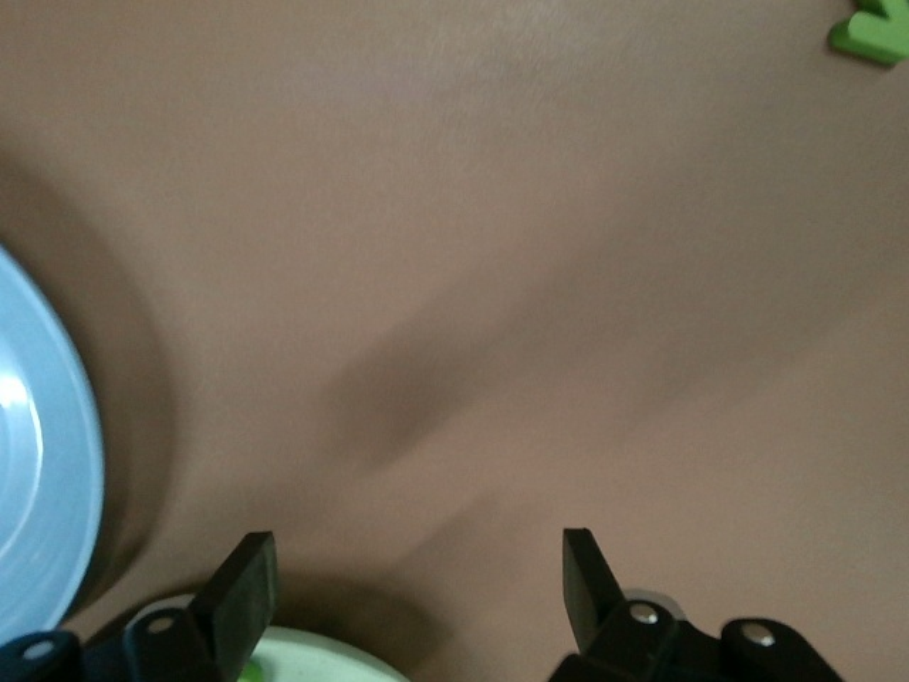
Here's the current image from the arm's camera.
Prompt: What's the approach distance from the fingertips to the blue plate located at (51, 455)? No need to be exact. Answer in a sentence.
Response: The blue plate located at (51, 455) is 2 centimeters ahead.

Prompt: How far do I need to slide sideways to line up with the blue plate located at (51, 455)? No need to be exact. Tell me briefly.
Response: Close to 12 centimeters left.

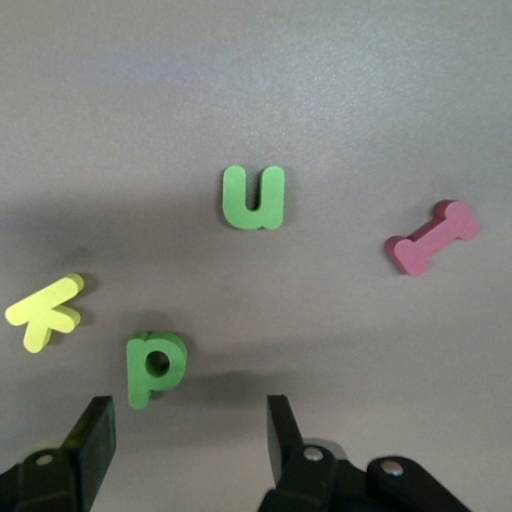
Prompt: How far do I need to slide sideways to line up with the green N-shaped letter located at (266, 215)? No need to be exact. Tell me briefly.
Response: Close to 3 centimeters right.

